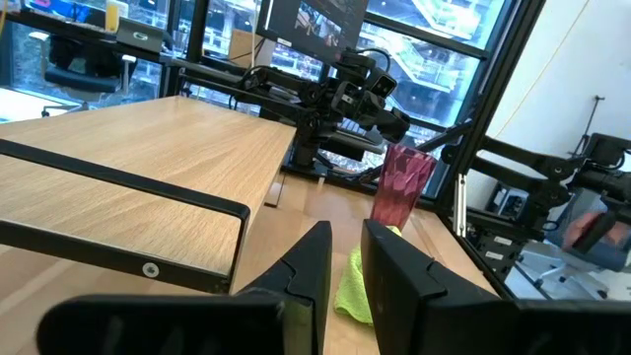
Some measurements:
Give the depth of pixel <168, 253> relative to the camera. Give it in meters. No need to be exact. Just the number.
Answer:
0.14
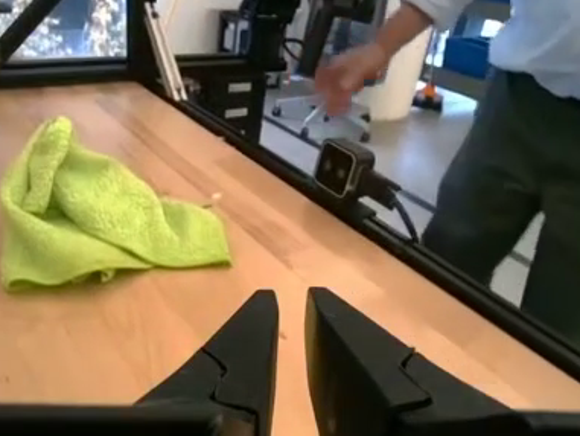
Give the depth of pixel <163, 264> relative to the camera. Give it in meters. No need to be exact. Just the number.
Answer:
0.35
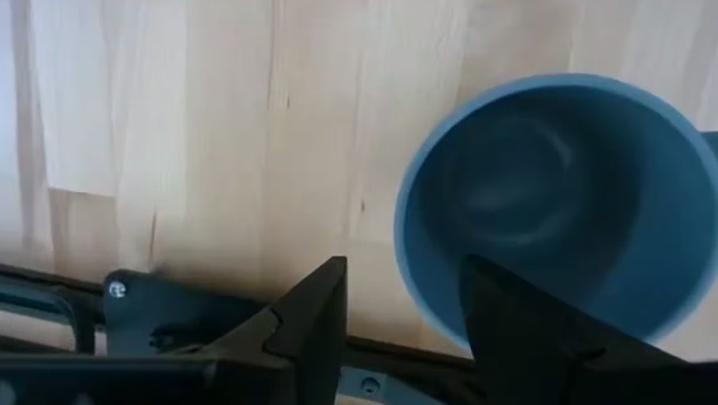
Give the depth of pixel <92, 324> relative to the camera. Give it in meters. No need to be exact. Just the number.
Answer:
0.24
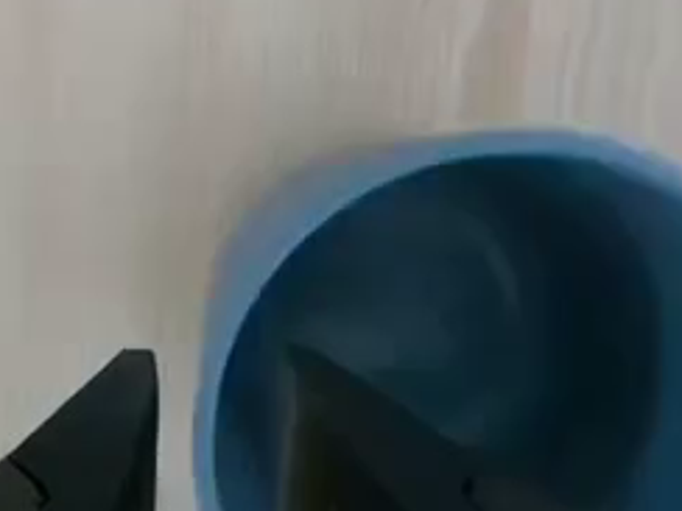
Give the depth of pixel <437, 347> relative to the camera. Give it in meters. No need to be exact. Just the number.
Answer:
0.21
